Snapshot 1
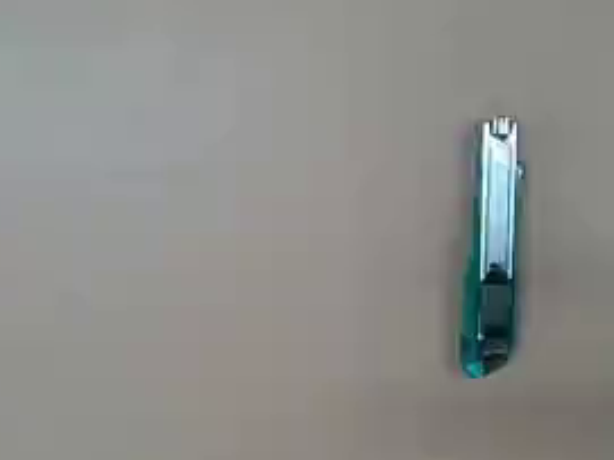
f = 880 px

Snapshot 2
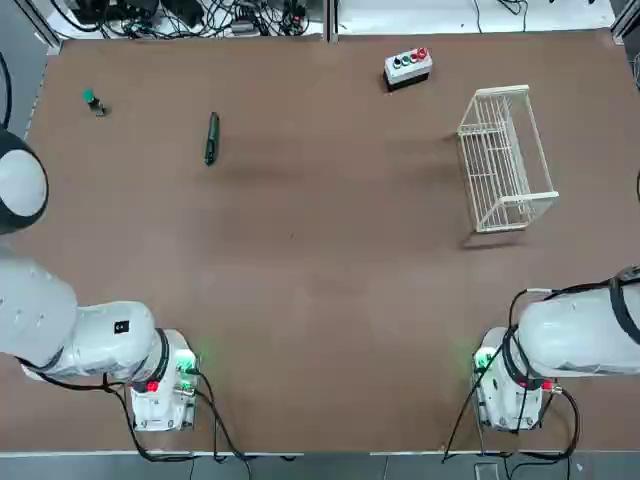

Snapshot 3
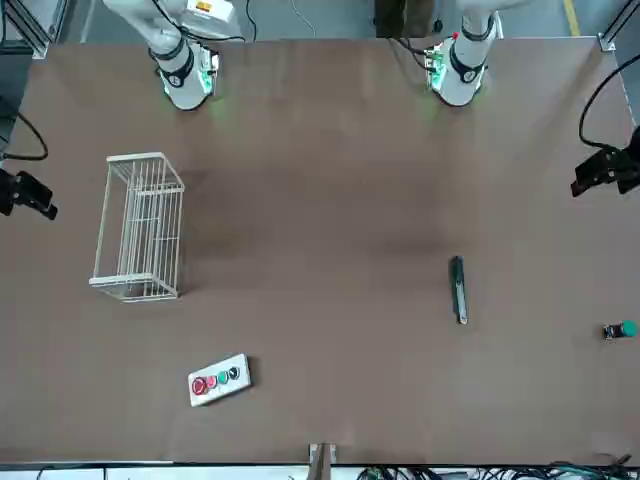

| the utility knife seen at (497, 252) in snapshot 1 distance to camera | 578 millimeters. |
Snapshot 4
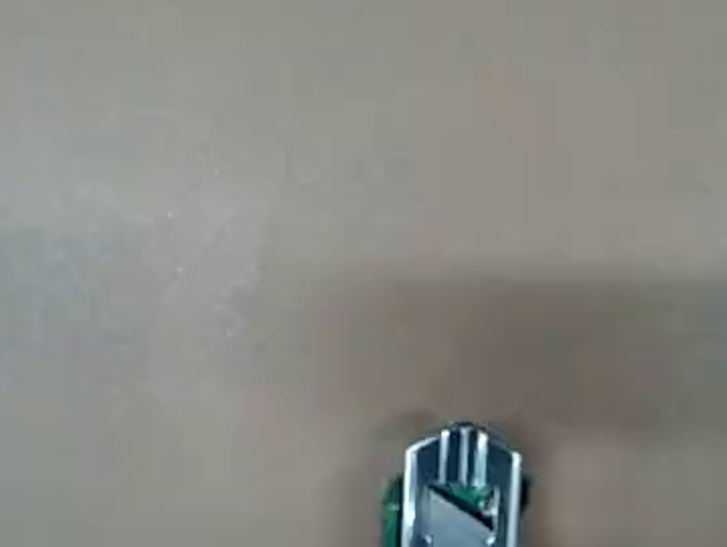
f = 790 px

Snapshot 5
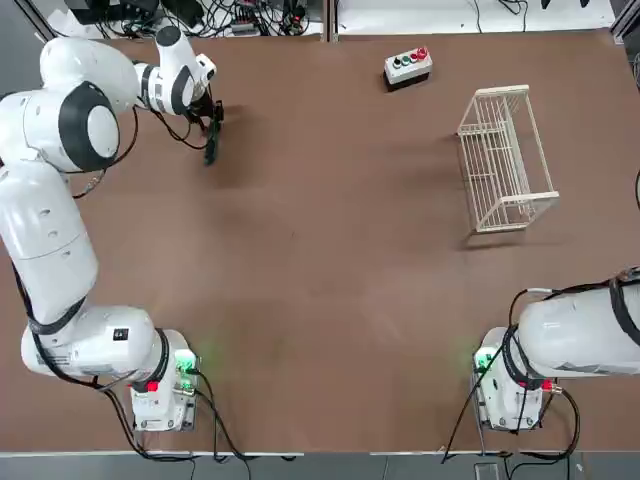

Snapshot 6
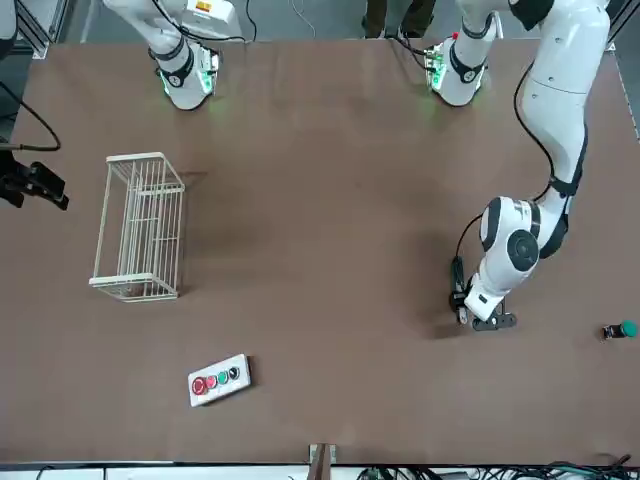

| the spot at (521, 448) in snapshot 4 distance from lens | 144 millimeters. |
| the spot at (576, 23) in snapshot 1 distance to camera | 579 millimeters. |
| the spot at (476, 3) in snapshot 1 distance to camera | 582 millimeters. |
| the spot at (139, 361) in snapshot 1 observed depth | 605 millimeters. |
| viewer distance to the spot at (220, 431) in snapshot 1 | 604 millimeters. |
